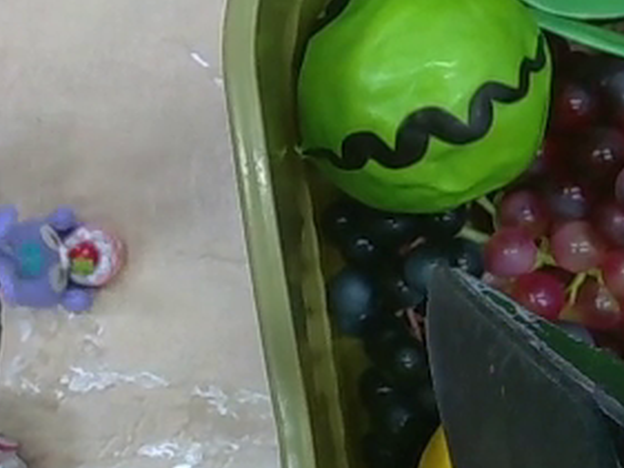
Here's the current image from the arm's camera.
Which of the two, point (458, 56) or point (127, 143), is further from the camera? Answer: Point (127, 143).
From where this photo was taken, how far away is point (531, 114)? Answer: Approximately 0.267 m.
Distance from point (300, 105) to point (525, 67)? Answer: Approximately 0.070 m.
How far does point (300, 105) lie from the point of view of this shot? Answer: Approximately 0.284 m.
